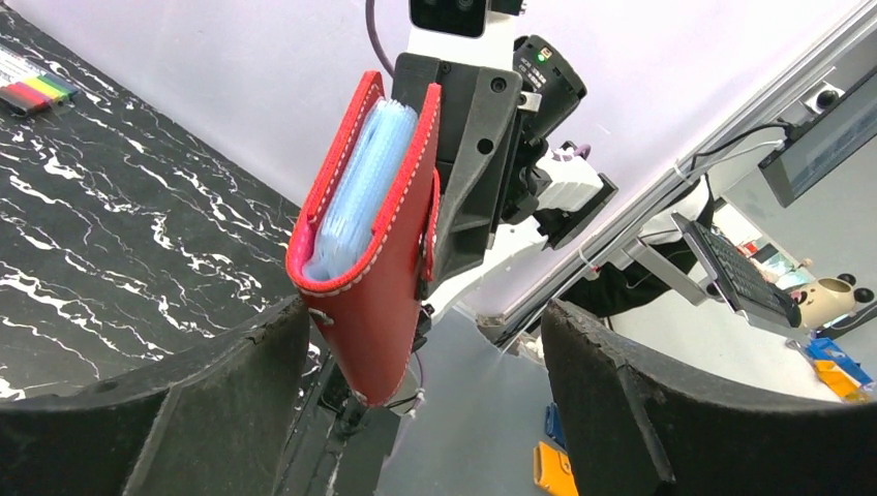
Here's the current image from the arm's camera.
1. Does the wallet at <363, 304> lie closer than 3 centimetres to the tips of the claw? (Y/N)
N
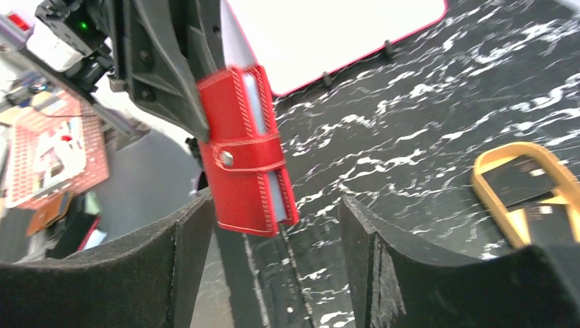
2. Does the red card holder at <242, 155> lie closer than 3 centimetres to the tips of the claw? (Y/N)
N
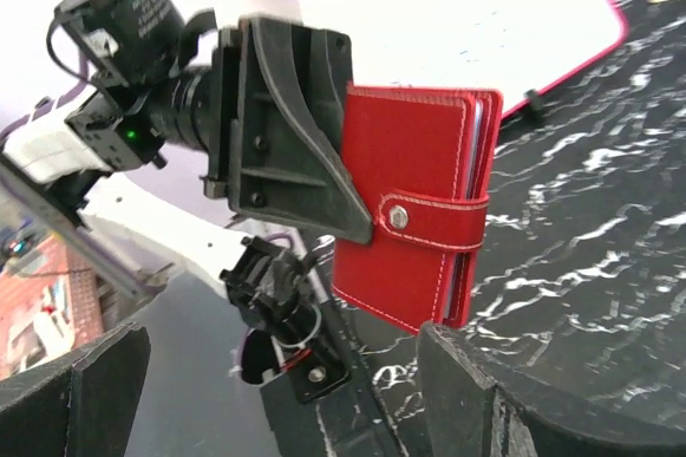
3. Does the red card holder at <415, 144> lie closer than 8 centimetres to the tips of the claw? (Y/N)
N
